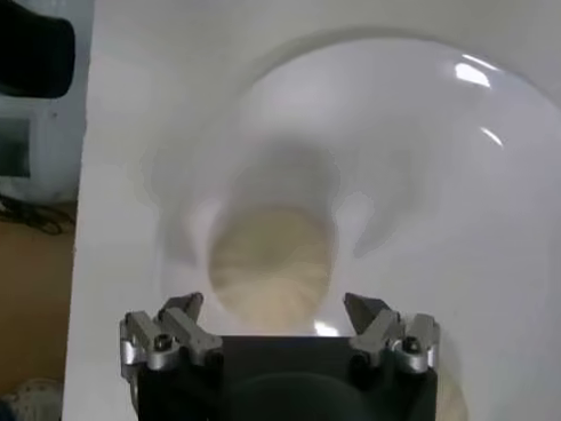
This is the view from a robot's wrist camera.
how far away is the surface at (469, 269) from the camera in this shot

27.6 centimeters

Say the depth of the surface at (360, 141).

26.9 centimeters

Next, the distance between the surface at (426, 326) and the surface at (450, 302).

12.4 centimeters

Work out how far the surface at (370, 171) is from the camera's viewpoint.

27.2 centimeters

